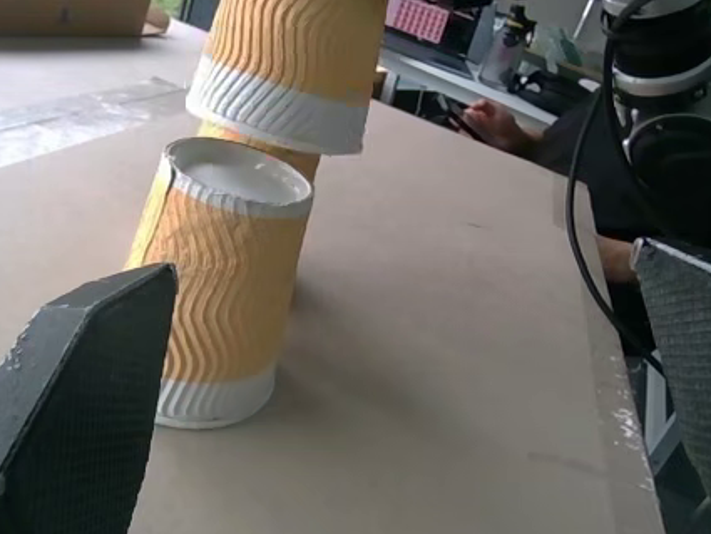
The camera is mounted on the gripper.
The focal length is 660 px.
Looking through the camera, pixel column 435, row 385 is about 0.29m away.
From the viewpoint of this photo, pixel column 56, row 220 is 0.30m away.
Straight-line distance, pixel column 435, row 385 to pixel column 479, row 267: 0.15m.
Measured in 3D, the distance from pixel column 681, row 134 to pixel column 81, row 395 is 0.40m.
From where the picture was taken, pixel column 81, row 395 is about 0.07m away.
Pixel column 479, row 267 lies at roughly 0.43m from the camera.
Pixel column 681, row 134 has a depth from the camera of 0.39m.
As the crow flies, pixel column 5, row 101 to pixel column 56, row 220 is 0.15m.
